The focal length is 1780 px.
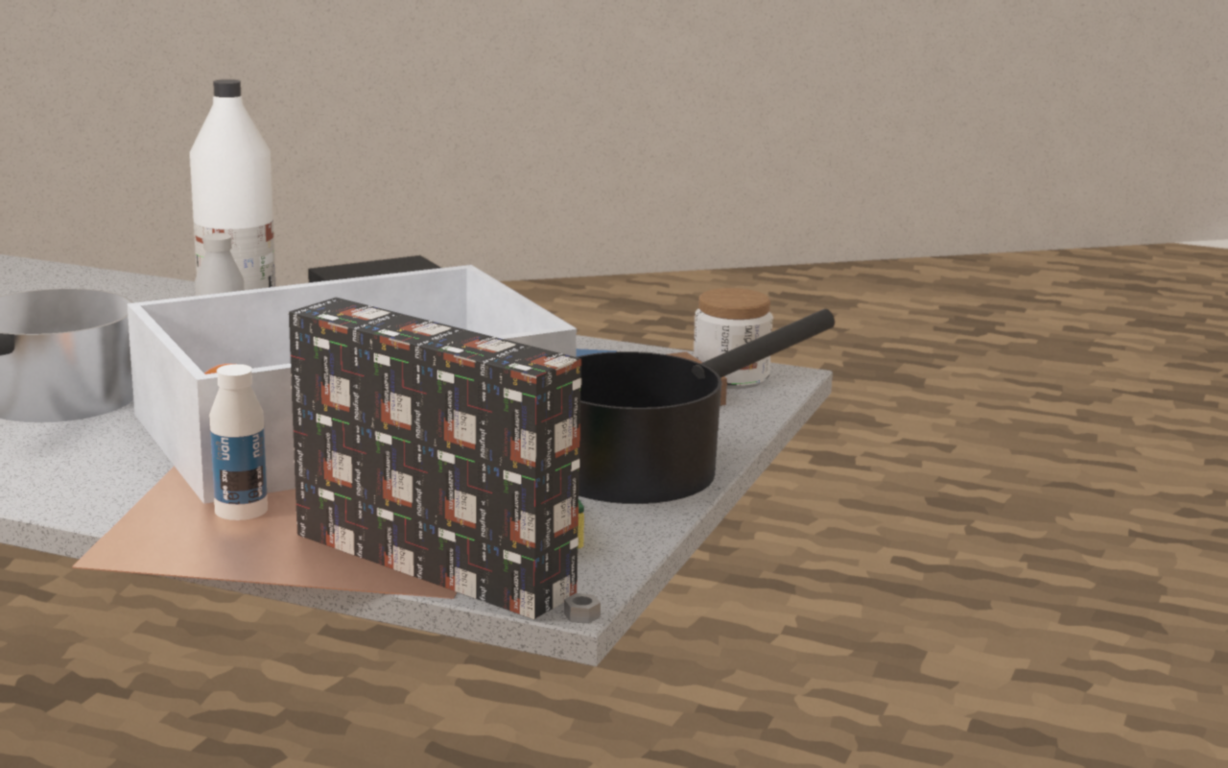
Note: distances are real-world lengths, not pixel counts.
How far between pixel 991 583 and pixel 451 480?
204.5 cm

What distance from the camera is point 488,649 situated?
2998 mm

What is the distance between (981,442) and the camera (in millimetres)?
3985

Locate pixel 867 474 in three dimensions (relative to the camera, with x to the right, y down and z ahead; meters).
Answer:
(0.539, 0.192, 3.784)

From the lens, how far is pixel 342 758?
265.8cm

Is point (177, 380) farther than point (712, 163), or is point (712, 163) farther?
point (712, 163)

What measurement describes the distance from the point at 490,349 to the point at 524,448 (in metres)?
0.088

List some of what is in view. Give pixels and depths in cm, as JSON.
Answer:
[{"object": "bottle", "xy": [238, 446], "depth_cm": 157.7}, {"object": "box", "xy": [437, 452], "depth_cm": 144.1}]

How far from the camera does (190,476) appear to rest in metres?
1.667

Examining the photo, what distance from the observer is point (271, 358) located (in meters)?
1.892

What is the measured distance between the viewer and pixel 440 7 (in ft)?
15.883

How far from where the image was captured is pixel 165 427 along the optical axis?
173.2cm

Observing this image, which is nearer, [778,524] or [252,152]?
[252,152]

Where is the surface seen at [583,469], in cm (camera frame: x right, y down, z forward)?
(-2.8, 8.0, 166.0)

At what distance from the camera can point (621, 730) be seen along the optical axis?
2.756 m

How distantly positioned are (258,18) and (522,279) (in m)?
1.046

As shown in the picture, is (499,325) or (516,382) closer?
(516,382)

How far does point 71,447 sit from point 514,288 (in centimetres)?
333.8
